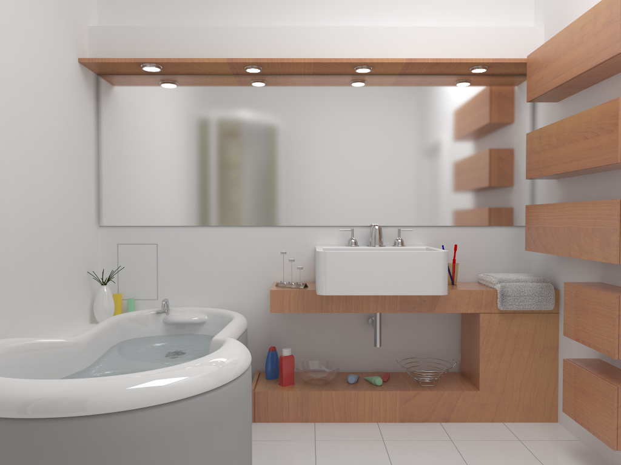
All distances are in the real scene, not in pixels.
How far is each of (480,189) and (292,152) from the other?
1130mm

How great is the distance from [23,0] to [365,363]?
8.33ft

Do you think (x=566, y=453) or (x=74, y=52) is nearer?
(x=566, y=453)

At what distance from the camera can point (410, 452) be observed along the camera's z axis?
2.49m

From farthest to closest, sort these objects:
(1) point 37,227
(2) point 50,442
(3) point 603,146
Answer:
(1) point 37,227 > (3) point 603,146 > (2) point 50,442

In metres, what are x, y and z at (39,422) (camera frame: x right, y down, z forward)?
(-0.68, 0.48, 1.35)

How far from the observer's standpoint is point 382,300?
2836mm

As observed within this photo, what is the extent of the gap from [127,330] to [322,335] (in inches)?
43.6

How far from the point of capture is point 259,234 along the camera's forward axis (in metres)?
3.18

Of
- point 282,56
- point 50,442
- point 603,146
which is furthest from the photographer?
point 282,56

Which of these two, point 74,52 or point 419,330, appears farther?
point 419,330

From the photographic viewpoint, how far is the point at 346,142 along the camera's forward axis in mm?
3164

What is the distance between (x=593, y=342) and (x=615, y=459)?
57 centimetres

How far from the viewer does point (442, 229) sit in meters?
3.19

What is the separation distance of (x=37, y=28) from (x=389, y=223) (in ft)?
6.74

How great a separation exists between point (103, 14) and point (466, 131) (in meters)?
2.24

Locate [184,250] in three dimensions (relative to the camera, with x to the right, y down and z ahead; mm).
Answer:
(-749, 110, 3186)

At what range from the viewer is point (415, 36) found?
3021mm

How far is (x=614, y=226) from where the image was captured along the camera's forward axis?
2041 mm

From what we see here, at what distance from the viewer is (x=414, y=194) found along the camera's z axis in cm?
317

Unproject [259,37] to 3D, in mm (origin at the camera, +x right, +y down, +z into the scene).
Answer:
(-288, -1095, 3020)

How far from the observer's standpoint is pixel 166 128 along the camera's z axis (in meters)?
3.16
